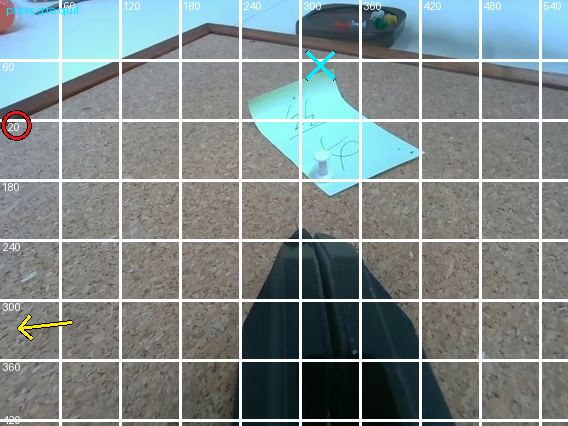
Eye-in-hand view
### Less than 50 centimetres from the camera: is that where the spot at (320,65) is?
Yes

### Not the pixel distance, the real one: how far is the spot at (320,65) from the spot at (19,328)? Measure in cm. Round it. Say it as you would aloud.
Twenty-one centimetres

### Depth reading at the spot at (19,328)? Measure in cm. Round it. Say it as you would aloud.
Ten centimetres

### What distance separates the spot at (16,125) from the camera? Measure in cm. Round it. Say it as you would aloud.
Nineteen centimetres

